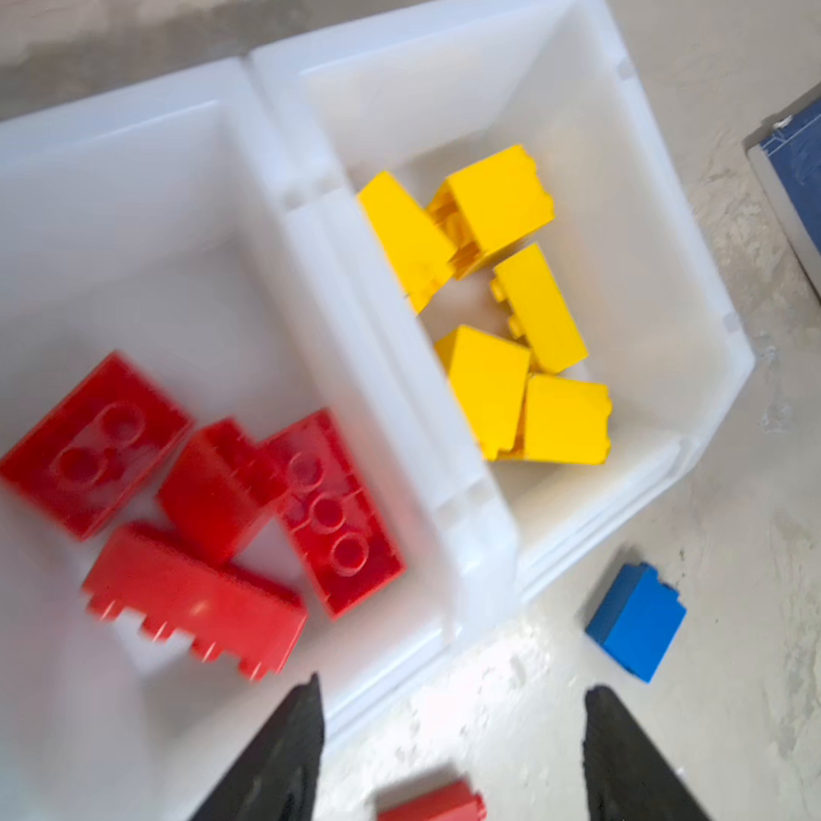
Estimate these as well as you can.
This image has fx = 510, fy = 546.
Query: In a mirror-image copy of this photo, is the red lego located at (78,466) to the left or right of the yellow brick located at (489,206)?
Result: Right
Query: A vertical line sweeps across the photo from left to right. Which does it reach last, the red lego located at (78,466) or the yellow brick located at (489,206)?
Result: The yellow brick
